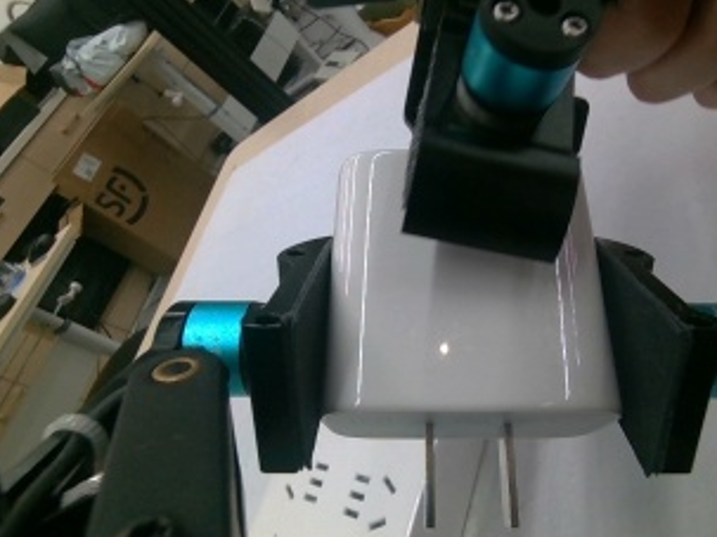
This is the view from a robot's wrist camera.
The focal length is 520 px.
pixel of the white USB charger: (457, 308)
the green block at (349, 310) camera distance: not visible
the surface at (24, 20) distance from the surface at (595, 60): 2.819 m
